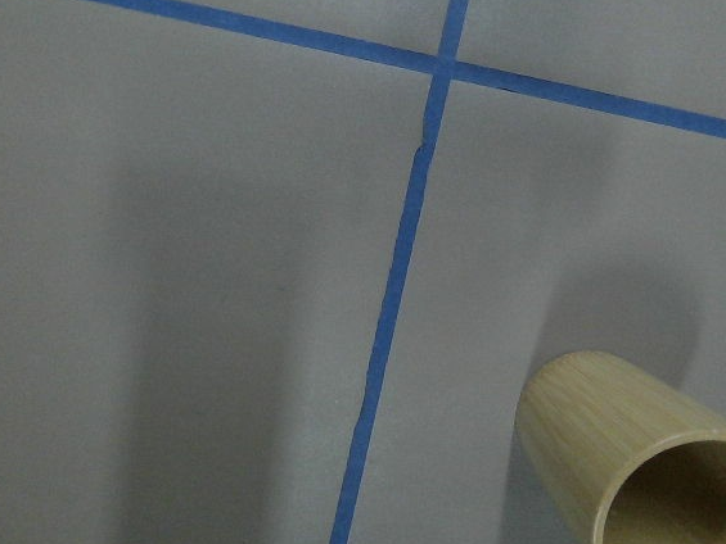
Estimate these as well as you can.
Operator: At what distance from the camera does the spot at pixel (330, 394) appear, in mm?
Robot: 337 mm
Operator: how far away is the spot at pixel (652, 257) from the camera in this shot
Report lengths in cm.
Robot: 32.7 cm
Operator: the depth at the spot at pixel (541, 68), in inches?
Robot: 12.6 in
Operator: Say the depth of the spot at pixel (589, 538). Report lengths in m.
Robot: 0.225 m
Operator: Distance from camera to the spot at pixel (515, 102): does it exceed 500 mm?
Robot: no
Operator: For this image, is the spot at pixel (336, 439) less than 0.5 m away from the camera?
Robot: yes
